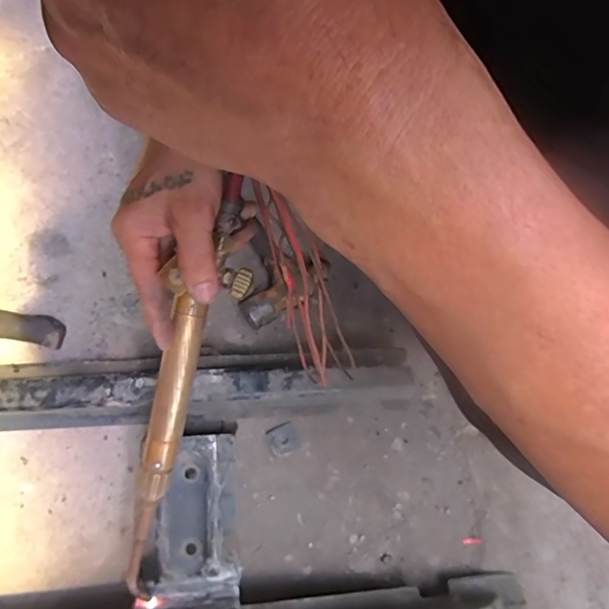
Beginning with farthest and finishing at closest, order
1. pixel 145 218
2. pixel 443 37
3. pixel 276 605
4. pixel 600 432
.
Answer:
pixel 276 605 → pixel 145 218 → pixel 600 432 → pixel 443 37

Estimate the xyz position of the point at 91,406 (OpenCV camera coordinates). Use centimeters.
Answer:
(-21.9, 10.5, 49.1)

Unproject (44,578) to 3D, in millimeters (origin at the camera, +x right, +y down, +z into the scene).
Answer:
(-280, 294, 515)

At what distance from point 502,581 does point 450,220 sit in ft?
1.768

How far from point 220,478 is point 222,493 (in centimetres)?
1.4

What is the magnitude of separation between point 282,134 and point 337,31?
0.95 inches

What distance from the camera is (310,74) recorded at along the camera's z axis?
10.1 cm

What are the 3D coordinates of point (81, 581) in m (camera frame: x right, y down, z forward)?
(-0.239, 0.298, 0.515)

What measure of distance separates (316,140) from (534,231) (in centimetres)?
5.2

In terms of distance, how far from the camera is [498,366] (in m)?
0.124

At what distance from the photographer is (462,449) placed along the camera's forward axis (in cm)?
55.4

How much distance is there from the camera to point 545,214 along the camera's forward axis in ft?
0.343

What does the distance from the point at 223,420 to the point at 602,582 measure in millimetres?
425

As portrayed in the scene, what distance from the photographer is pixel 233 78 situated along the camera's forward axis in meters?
0.108

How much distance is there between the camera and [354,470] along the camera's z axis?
55.0cm

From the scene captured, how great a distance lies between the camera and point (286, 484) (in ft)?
1.783

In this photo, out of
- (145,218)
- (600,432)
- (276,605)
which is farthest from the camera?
(276,605)

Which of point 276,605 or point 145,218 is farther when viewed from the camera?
point 276,605

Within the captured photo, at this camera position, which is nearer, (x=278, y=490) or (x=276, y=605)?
(x=276, y=605)

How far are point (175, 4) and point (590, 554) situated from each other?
2.001ft

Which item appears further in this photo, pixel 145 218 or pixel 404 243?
pixel 145 218

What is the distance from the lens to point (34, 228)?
0.619 m

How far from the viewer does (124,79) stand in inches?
4.99
